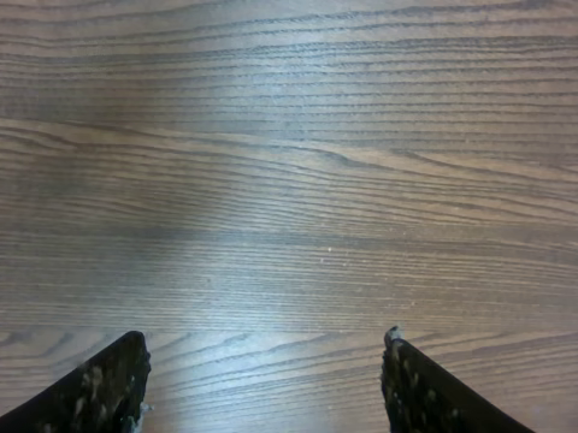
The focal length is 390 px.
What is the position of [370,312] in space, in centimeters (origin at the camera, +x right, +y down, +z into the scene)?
(7.1, 8.4, 34.8)

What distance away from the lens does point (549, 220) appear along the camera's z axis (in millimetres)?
356

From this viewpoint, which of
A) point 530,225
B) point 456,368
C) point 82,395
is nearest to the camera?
point 82,395

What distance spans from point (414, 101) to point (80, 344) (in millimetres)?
323

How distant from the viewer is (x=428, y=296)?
355mm

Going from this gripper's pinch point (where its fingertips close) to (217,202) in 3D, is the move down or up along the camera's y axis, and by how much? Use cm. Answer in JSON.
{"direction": "up", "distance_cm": 4.4}

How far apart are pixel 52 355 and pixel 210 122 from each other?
0.224 metres

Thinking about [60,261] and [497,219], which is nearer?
[60,261]

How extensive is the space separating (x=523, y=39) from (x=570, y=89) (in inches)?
2.43

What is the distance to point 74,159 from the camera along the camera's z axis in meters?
0.262

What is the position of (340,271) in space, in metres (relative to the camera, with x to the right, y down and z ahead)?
(0.042, 0.046, 0.330)

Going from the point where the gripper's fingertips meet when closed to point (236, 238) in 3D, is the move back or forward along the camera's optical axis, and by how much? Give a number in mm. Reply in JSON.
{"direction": "forward", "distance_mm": 208}

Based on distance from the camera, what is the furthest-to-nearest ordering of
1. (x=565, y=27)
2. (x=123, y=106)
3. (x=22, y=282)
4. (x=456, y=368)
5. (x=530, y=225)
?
(x=456, y=368)
(x=530, y=225)
(x=565, y=27)
(x=22, y=282)
(x=123, y=106)

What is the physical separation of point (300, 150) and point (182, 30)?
4.50 inches

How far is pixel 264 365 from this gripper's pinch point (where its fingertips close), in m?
0.267

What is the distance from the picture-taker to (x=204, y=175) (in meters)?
0.283

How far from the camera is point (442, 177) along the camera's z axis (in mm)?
322

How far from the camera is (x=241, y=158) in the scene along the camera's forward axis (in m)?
0.285

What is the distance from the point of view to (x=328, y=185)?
305 mm

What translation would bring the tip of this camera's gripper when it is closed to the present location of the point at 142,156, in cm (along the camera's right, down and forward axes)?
(-9.8, -7.6, 17.6)

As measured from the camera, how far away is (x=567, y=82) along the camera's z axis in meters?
0.319

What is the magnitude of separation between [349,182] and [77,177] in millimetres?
199

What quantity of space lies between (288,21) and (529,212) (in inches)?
10.26

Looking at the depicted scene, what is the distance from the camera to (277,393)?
35.6cm

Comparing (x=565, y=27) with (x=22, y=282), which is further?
(x=565, y=27)

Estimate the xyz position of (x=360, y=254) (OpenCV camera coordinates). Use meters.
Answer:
(0.059, 0.032, 0.329)

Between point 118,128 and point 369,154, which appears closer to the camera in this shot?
point 118,128
